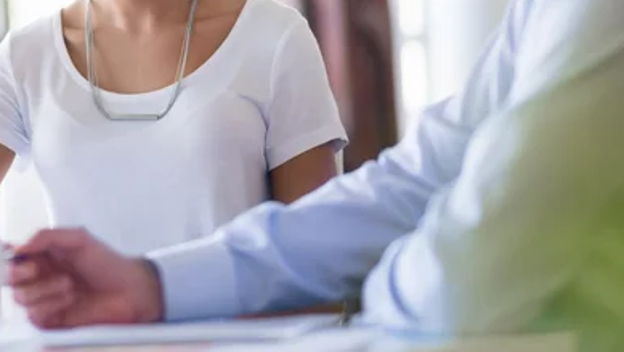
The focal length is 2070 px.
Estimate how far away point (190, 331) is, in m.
1.595
